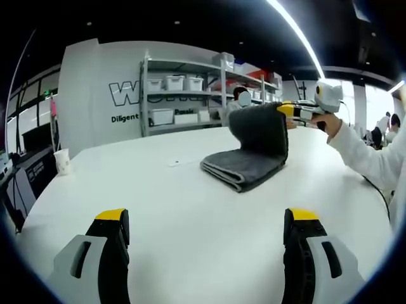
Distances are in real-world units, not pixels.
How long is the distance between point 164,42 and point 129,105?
1601 millimetres

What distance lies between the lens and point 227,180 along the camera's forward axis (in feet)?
0.883

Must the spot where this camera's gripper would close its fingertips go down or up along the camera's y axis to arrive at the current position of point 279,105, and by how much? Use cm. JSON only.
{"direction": "up", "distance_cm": 17.1}

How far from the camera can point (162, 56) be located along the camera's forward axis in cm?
217.8

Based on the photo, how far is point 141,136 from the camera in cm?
236.1

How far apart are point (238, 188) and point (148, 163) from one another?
0.290m

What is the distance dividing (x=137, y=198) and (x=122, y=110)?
7.995 ft

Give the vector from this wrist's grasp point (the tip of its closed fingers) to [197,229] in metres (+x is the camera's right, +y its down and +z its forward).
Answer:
(-0.009, 0.054, 0.034)

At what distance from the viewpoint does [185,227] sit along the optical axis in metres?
0.162

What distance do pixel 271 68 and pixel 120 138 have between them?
526.8 cm

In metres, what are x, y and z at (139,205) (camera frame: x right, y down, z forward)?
(-0.116, 0.094, 0.202)

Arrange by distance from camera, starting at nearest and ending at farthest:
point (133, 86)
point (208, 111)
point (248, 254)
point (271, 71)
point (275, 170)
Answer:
point (248, 254), point (275, 170), point (133, 86), point (208, 111), point (271, 71)

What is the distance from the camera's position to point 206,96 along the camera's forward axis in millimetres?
2922

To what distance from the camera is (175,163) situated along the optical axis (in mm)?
398

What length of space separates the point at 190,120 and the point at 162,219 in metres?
2.433

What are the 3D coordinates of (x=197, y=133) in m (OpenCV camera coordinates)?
(-0.058, -0.131, 0.946)

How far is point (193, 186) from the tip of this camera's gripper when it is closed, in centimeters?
14.8

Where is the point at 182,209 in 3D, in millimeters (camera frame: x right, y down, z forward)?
(-38, 93, 201)

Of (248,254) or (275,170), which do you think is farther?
(275,170)

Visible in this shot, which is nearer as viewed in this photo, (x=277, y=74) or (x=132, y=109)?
(x=132, y=109)

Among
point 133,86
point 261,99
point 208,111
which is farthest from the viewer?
point 261,99

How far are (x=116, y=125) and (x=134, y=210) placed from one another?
2.454 meters

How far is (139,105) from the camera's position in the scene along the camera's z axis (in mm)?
2197

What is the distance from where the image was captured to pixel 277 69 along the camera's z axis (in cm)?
387.2

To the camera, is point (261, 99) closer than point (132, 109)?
No

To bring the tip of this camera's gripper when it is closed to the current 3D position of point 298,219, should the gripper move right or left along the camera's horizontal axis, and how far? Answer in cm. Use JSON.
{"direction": "right", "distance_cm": 7.3}

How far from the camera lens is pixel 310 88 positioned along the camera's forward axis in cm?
406.8
